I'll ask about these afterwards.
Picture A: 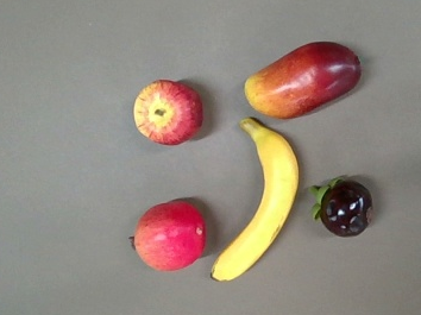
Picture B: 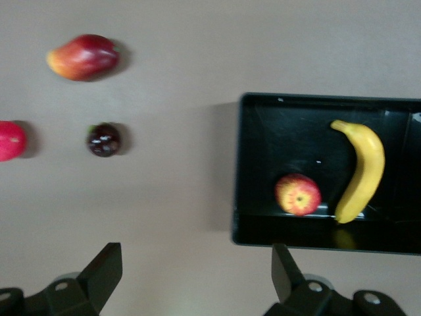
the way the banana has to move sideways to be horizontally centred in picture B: left.
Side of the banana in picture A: right.
